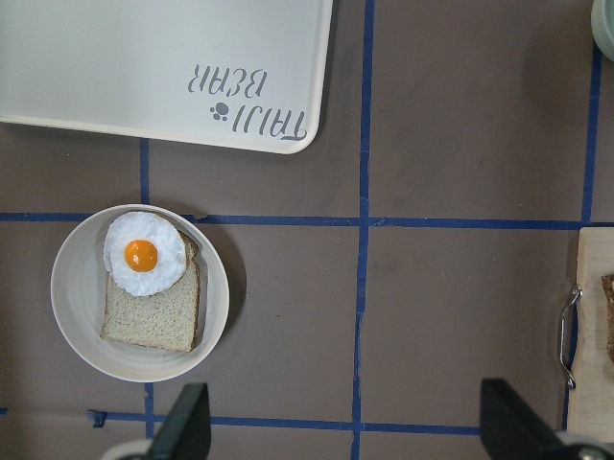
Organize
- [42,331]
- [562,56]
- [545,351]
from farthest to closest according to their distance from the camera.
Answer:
[42,331]
[545,351]
[562,56]

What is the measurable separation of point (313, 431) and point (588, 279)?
0.347m

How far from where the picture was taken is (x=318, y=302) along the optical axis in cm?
50.3

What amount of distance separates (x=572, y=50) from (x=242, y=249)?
0.406 meters

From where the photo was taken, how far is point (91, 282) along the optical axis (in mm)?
510

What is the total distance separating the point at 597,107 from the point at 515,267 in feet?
0.611

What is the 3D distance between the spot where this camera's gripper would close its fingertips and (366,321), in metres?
0.349

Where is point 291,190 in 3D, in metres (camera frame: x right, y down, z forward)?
(-0.020, -0.044, 0.490)

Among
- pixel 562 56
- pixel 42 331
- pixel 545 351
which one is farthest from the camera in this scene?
pixel 42 331

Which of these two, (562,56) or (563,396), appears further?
(563,396)

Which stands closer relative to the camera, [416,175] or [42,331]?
[416,175]

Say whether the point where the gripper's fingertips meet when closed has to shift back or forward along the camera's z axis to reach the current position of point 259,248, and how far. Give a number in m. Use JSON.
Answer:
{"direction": "forward", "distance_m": 0.340}

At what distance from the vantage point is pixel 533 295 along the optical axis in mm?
488

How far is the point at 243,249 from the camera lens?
1.645 ft

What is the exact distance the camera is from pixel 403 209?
0.486 meters

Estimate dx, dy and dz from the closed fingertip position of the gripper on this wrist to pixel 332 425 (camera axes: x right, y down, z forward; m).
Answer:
(0.015, 0.169, 0.358)

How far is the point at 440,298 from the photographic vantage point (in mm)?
494

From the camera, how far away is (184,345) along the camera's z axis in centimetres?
49.5

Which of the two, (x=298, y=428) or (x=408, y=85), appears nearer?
(x=408, y=85)

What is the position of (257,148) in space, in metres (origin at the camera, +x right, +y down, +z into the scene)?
(-0.055, -0.088, 0.478)

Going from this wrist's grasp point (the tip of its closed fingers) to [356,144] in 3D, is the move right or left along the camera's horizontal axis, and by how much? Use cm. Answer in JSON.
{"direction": "right", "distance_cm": 3.9}

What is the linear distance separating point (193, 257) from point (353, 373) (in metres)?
0.223

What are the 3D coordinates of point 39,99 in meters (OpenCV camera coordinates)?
(-0.298, -0.145, 0.491)

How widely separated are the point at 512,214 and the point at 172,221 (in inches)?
14.48

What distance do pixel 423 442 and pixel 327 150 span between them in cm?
35.1

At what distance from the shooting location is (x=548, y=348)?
1.618ft

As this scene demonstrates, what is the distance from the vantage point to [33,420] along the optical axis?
0.540 metres
